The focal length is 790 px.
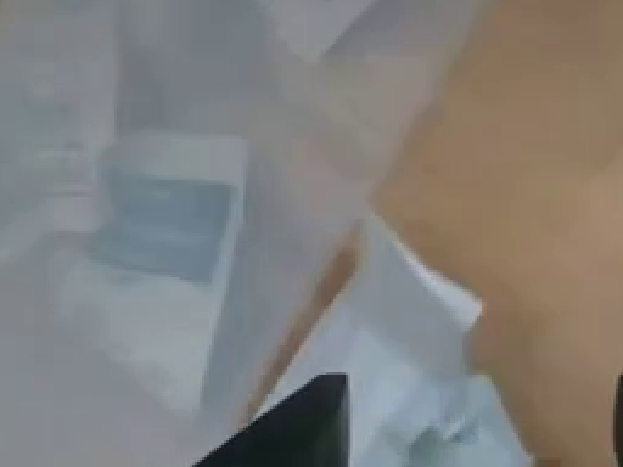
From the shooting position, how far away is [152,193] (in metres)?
0.168

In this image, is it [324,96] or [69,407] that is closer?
[324,96]

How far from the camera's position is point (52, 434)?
184 millimetres

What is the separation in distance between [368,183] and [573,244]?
0.128ft

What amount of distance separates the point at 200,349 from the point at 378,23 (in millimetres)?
72

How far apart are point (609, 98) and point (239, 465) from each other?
0.085 meters

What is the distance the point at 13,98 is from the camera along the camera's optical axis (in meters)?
0.180

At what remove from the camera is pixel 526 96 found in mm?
132

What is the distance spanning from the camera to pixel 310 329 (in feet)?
0.491

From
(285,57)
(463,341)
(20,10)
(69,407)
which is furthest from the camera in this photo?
(20,10)

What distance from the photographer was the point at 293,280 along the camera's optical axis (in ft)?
0.500

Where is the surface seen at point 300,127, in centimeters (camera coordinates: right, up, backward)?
(-0.1, 2.0, -15.4)

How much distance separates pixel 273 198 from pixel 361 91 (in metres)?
0.027

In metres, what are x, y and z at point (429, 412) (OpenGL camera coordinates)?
(0.020, -0.030, -0.132)

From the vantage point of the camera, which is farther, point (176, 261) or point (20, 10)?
point (20, 10)

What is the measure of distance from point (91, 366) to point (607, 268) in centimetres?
11.3

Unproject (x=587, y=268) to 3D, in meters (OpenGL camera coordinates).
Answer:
(0.045, -0.006, -0.123)

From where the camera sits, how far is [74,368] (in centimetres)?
18.1

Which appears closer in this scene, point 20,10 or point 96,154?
point 96,154

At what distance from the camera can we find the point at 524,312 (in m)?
0.128

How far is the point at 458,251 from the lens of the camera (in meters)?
0.135

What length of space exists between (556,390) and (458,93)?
0.054 meters

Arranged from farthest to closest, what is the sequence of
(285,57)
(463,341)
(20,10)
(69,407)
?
(20,10) > (69,407) > (285,57) > (463,341)
